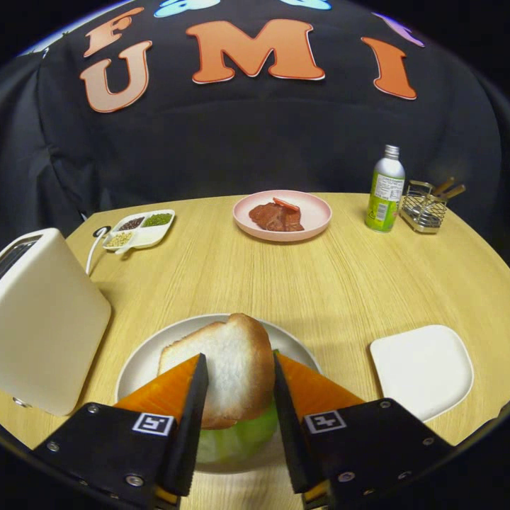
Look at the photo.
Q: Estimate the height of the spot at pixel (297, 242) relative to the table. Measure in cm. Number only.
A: 0.0
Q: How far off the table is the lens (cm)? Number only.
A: 24.0
